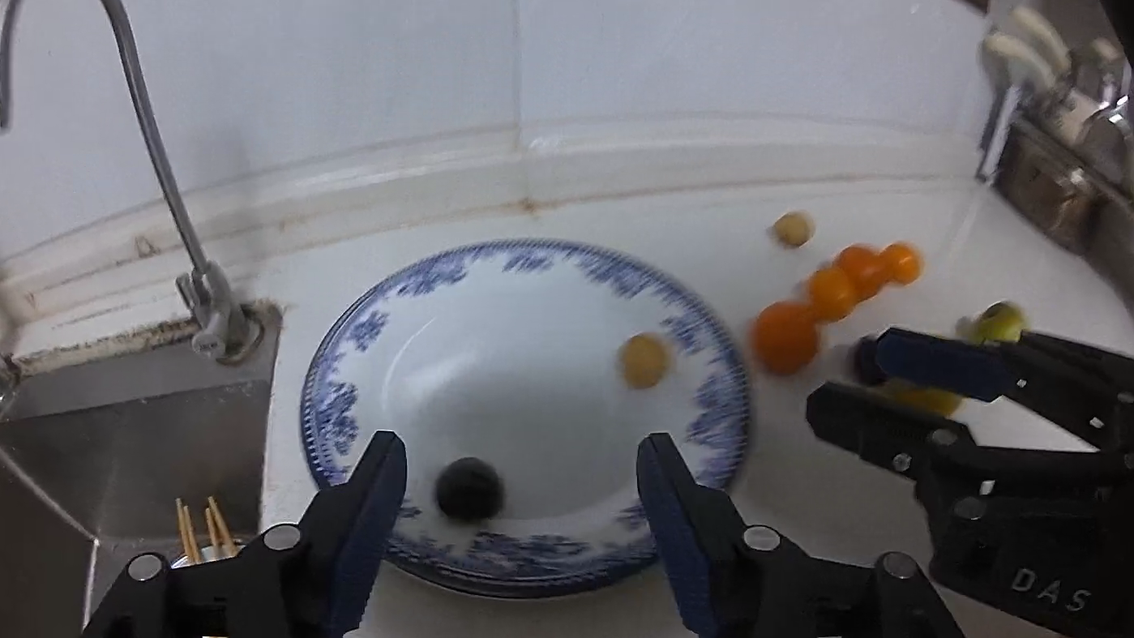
Is it false or true that the small dark round fruit @ <470, 491> lies on the side of the tap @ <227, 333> opposite the left? true
Which of the tap or the small dark round fruit @ <470, 491> could be slid left, as the camera sees it, without getting any closer to the other? the tap
